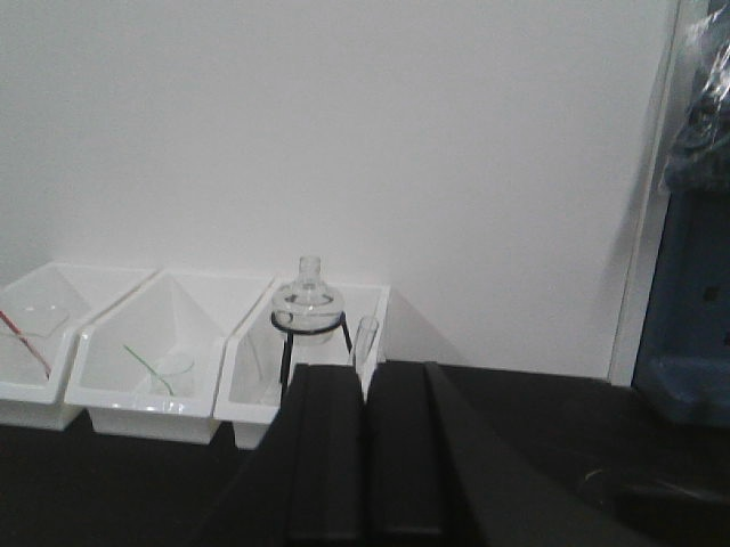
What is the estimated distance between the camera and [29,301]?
0.713 meters

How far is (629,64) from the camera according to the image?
63.1 cm

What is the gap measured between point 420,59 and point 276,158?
21.1 centimetres

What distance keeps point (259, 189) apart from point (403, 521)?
0.673 m

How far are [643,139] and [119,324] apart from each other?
636mm

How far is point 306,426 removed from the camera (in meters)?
0.092

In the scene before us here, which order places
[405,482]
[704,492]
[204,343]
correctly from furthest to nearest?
1. [204,343]
2. [704,492]
3. [405,482]

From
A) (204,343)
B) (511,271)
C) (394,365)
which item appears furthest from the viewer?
(204,343)

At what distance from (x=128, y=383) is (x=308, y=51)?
0.438 metres

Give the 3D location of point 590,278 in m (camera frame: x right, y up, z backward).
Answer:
(0.283, -0.031, -0.710)

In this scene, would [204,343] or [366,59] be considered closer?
[366,59]

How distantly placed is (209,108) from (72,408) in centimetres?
37.9

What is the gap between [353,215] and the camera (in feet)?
2.356

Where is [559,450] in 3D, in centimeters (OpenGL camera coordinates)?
(20.9, -21.2, -60.9)

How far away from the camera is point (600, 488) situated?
559 mm

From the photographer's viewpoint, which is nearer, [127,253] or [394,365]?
[394,365]

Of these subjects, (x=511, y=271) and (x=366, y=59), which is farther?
(x=511, y=271)

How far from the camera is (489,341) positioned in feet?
2.469

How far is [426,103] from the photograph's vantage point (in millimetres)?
665

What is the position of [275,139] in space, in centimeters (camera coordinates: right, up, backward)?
(-11.1, 14.2, -69.8)

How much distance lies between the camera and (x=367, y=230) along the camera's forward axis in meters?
0.722

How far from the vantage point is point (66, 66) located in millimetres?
698

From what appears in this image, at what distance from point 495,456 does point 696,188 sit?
1.915 ft
